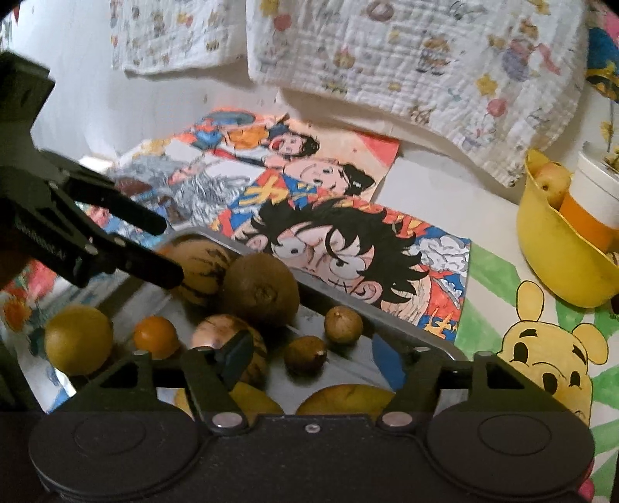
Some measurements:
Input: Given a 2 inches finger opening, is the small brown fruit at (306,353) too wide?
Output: no
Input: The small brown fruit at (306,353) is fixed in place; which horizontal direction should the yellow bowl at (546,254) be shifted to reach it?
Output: left
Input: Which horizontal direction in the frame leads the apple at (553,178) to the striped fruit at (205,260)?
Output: left
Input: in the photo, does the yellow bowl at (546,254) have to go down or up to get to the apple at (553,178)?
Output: up
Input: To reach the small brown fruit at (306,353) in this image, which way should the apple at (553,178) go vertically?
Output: down
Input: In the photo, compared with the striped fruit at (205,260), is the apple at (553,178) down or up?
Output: up
